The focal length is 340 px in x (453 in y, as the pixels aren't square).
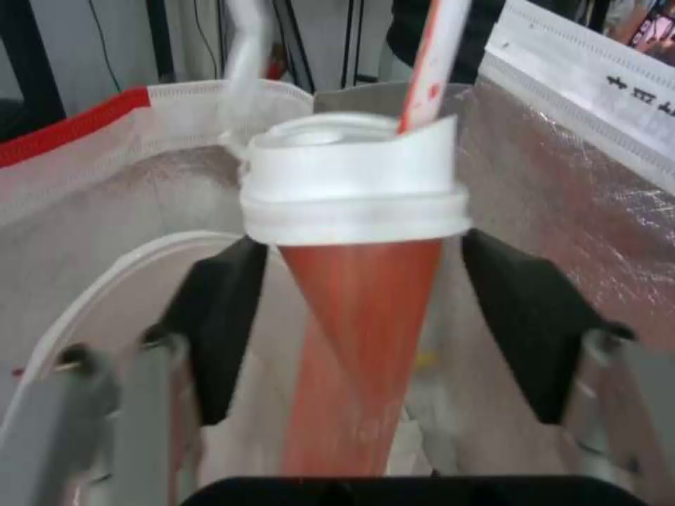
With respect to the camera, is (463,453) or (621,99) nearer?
(621,99)

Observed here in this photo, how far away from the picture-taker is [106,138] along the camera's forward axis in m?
0.16

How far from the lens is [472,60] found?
61.2cm

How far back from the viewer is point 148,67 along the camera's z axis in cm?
109.7

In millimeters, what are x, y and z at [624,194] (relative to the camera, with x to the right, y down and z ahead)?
(138, -22, 166)

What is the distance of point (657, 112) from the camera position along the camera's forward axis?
6.10 inches

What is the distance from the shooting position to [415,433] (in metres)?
0.36

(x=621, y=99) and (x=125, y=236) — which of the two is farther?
(x=125, y=236)

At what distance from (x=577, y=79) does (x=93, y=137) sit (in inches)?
9.31

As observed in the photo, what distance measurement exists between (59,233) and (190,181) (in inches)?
2.52

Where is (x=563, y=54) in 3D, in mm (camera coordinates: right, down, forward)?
(117, -78, 179)

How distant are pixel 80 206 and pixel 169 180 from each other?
42 mm

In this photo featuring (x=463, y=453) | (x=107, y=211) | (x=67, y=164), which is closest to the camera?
(x=67, y=164)

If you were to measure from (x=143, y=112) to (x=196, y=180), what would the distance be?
40 mm

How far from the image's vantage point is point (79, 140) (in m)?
0.15

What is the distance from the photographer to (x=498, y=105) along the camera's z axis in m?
0.21

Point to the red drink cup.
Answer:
(358, 309)

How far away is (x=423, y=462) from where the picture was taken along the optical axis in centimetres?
34.6
